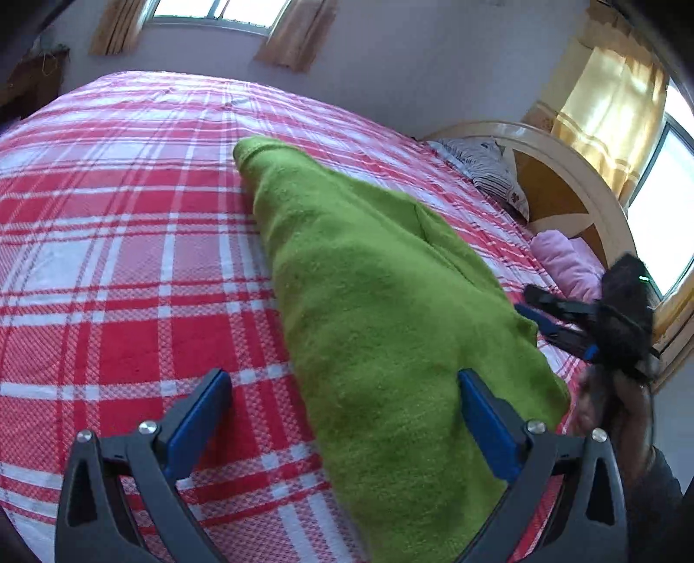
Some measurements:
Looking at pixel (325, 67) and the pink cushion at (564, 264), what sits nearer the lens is the pink cushion at (564, 264).
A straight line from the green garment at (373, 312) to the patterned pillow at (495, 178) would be 1206 millimeters long.
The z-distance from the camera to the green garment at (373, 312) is 109 millimeters.
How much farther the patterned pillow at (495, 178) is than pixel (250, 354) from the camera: 826 millimeters.
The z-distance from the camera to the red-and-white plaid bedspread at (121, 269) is 116 millimeters.
